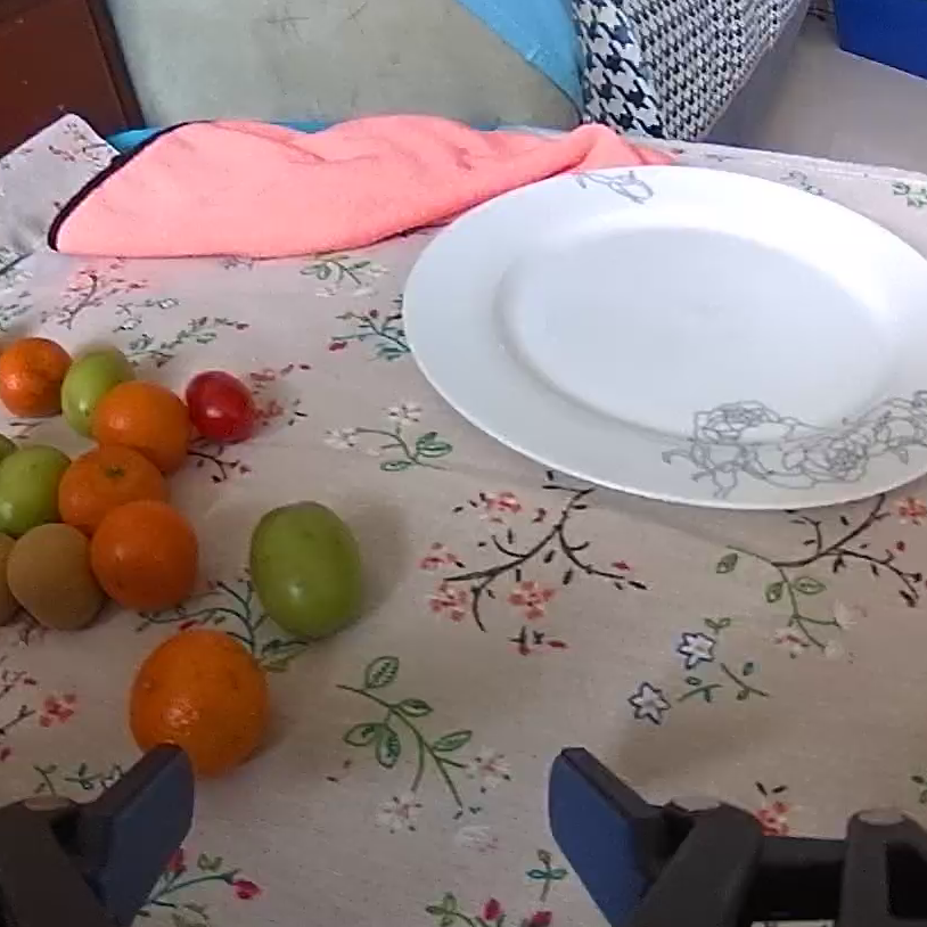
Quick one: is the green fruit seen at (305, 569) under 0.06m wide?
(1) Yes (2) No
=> (1)
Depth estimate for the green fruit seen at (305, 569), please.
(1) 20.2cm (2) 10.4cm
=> (1)
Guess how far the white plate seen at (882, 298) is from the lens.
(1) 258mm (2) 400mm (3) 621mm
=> (1)
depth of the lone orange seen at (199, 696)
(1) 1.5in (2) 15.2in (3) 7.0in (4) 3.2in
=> (3)
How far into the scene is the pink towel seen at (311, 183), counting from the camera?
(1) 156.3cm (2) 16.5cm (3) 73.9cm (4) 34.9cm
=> (4)
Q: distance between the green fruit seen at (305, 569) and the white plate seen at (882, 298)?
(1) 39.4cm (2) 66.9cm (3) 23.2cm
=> (3)
